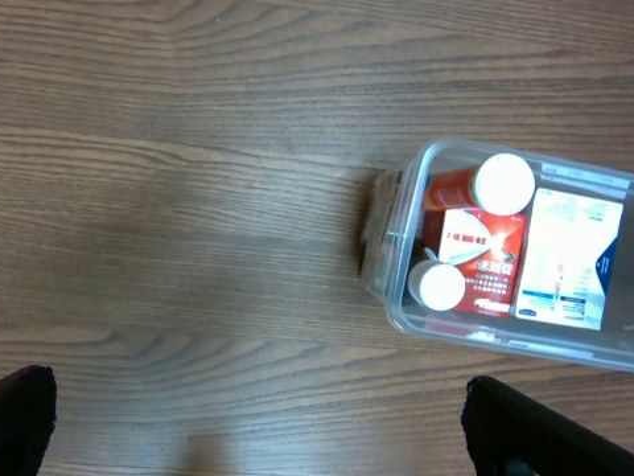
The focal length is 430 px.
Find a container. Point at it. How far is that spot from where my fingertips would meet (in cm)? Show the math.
Where the fingertips would meet: pixel (254, 390), depth: about 9.5 cm
Container: pixel (606, 348), depth: about 33.2 cm
Forward = object depth - fingertip depth = 33.2 - 9.5 = 23.7 cm
Right of the fingertips: about 27.3 cm
Down from the fingertips: about 5.2 cm
Straight-line distance = sqrt(forward^2 + right^2 + down^2) = sqrt(23.7^2 + 27.3^2 + 5.2^2) = 36.5 cm
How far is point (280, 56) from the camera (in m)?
0.358
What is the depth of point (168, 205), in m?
0.359
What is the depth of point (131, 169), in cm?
35.4
